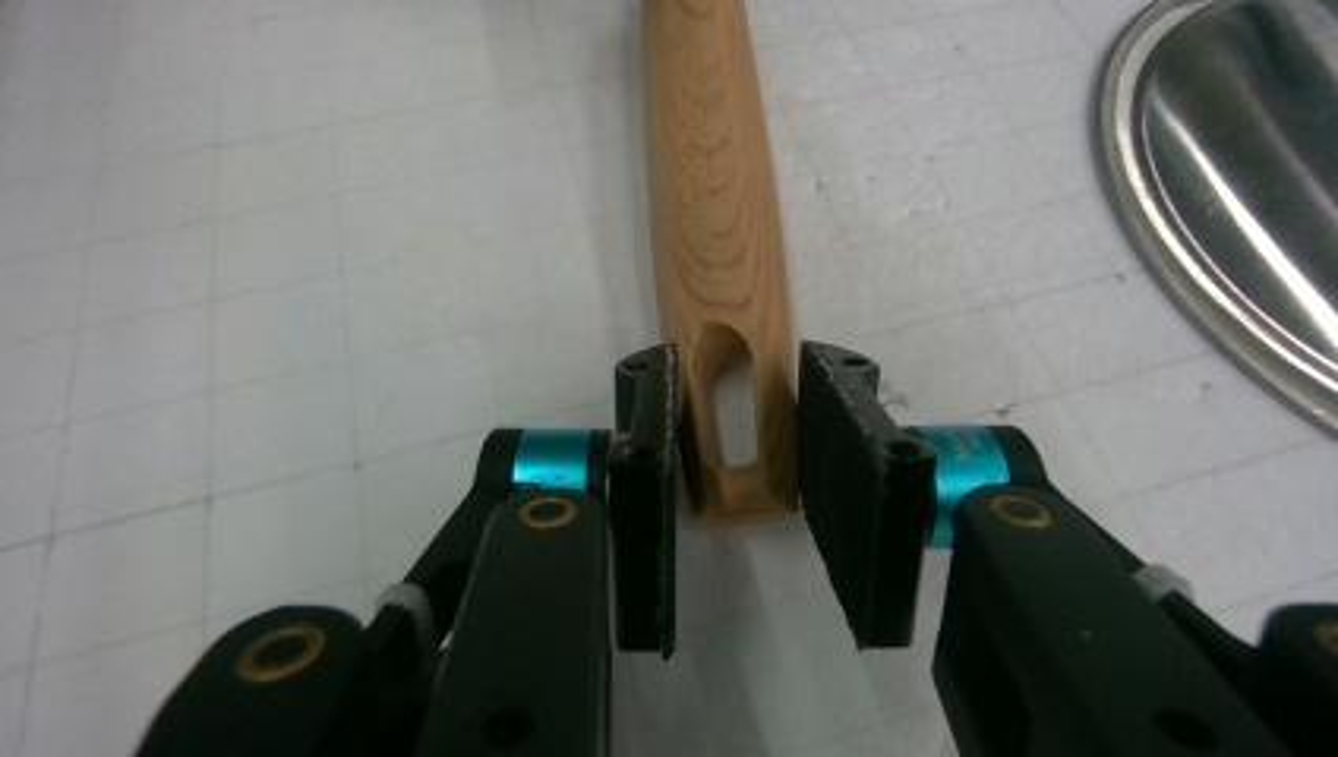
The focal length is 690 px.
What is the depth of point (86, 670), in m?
0.099
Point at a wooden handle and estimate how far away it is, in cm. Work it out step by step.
Pixel: (721, 288)
Endpoints: (657, 264), (780, 253)
Apparent size = √((780 − 657)² + (264 − 253)²) = 123 px
Physical size ≈ 1.9 cm
Depth = focal length × physical size ÷ apparent size = 690 × 1.9 ÷ 123 = 10.7 cm
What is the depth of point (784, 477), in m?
0.094
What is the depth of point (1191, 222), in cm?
13.4
